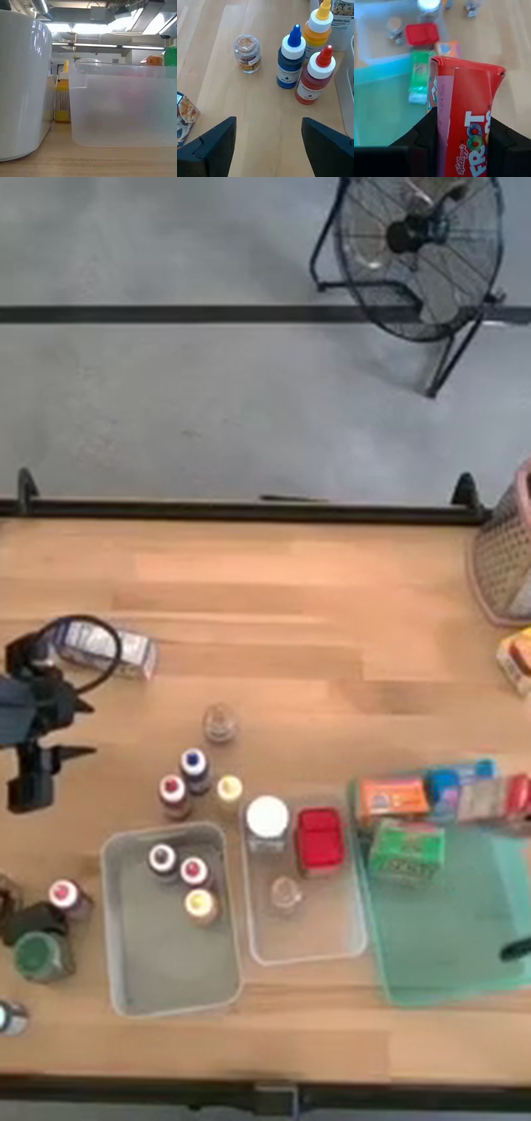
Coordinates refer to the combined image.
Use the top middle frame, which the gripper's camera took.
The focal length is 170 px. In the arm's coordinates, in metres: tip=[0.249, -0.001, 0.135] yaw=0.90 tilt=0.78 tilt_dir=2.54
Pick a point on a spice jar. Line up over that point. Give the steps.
Spice jar: at (247, 51)
Spot straight below the gripper: (267, 150)
Gap right in the image ≈ -0.024 m
Gap up in the image ≈ 0.129 m
Image right, in the arm's axes = (cos(yaw), sin(yaw)) = (cos(0.90), sin(0.90)) = (0.622, 0.783)
Image up, in the arm's axes = (-sin(yaw), cos(yaw)) = (-0.783, 0.622)
Move = gap right × image right + gap up × image up = -0.024 × (0.622, 0.783) + 0.129 × (-0.783, 0.622) = (-0.116, 0.061) m
New position = tip + move = (0.249, -0.001) + (-0.116, 0.061) = (0.133, 0.060) m
Length of the move = √((-0.116)² + 0.061²) = 0.131 m
Lined up already (within 0.02 m)? 0.131 ≥ 0.02, so no
